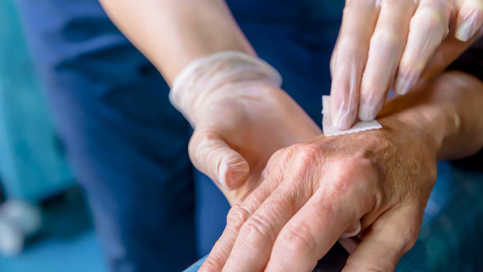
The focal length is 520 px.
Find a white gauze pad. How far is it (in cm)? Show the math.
Position in the image: (336, 131)
Edge pixels: (323, 116), (381, 128)
Span in the image = sqrt((381 - 323)**2 + (128 - 116)**2) = 59 px
Physical span ~ 4.6 cm
Depth = focal length * physical span / span in the image = 520 * 4.6 / 59 = 40.5 cm
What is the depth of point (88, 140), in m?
0.578
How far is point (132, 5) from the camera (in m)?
0.519
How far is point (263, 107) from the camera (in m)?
0.471
